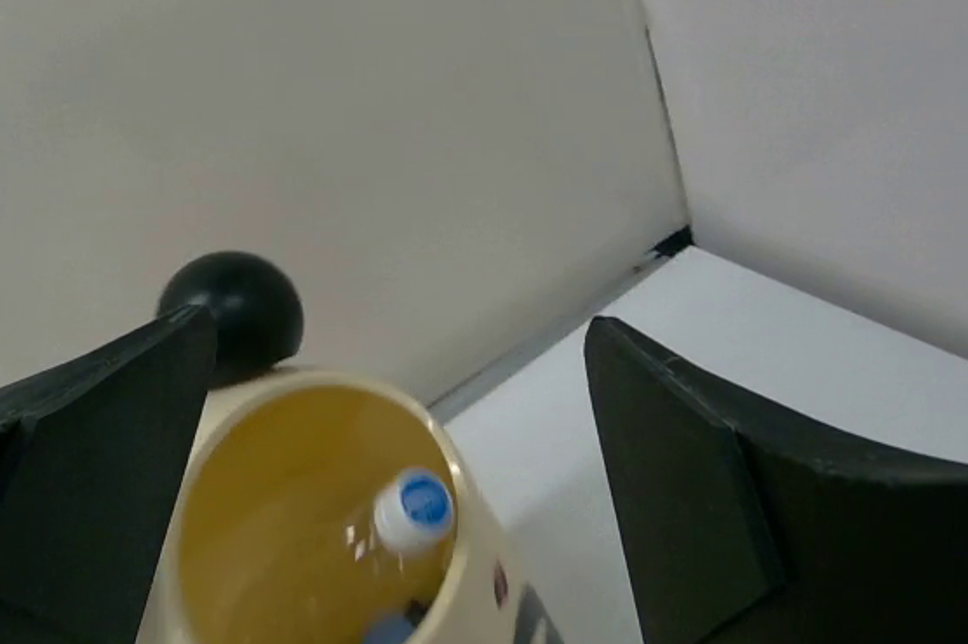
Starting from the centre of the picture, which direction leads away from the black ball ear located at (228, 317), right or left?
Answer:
Right
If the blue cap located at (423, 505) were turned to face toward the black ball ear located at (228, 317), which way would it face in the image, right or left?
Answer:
Left
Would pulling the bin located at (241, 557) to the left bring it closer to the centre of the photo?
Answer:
No
